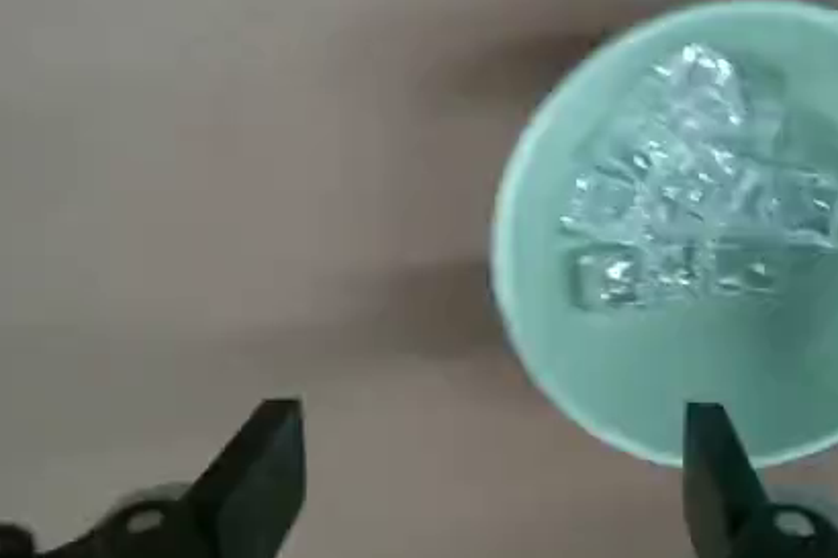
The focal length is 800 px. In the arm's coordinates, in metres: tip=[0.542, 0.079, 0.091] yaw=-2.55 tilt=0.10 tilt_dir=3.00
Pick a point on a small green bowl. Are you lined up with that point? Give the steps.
Small green bowl: at (806, 370)
Where the gripper would land: (496, 275)
Error right in the image ~ 0.088 m
Error up in the image ~ -0.021 m
Image right, in the arm's axes = (cos(yaw), sin(yaw)) = (cos(-2.55), sin(-2.55)) = (-0.830, -0.558)
Image up, in the arm's axes = (-sin(yaw), cos(yaw)) = (0.558, -0.830)
Move = error right * image right + error up * image up = 0.088 * (-0.830, -0.558) + (-0.021) * (0.558, -0.830) = (-0.085, -0.032) m
New position = tip + move = (0.542, 0.079) + (-0.085, -0.032) = (0.457, 0.047) m
Distance to move = sqrt((-0.085)**2 + (-0.032)**2) = 0.091 m
Lined up (within 0.02 m)? 0.091 >= 0.02, so no
